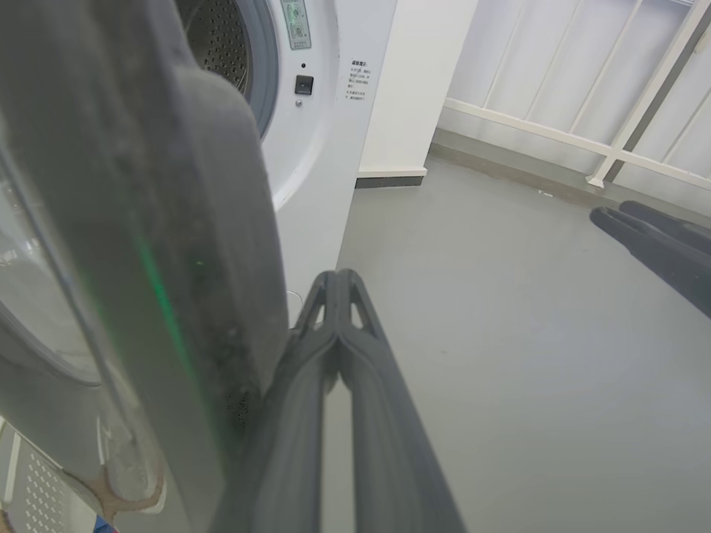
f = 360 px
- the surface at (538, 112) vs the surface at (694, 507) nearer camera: surface at (694, 507)
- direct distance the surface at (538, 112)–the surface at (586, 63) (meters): 0.27
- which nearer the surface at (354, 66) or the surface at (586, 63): surface at (354, 66)
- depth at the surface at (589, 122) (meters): 1.68
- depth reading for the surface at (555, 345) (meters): 0.88
